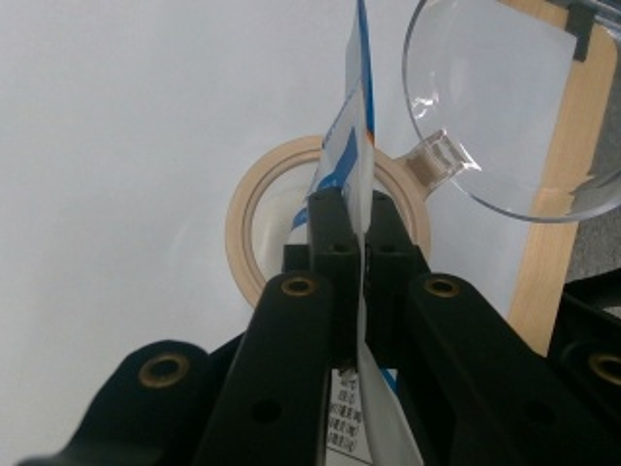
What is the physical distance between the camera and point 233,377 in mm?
58

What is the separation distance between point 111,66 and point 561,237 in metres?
0.312

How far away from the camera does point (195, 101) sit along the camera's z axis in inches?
10.24

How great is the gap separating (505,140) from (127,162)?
0.798ft

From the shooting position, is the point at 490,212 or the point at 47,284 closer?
the point at 47,284

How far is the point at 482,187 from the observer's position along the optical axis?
0.147 metres

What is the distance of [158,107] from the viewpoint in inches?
10.11

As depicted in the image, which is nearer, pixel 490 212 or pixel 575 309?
pixel 490 212

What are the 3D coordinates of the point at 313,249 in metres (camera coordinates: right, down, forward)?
(0.001, 0.004, 0.091)

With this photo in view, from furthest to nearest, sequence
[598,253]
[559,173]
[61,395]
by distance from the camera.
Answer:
1. [598,253]
2. [559,173]
3. [61,395]

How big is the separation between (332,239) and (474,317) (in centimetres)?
3.5

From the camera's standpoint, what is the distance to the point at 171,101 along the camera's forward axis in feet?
0.848

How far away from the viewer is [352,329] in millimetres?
89

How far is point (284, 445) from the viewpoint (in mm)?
48

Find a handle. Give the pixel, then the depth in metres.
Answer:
(435,162), 0.154 metres

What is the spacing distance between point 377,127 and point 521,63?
0.119 m

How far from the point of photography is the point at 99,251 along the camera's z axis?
0.240m

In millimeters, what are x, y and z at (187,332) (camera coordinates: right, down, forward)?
(-69, 56, 239)
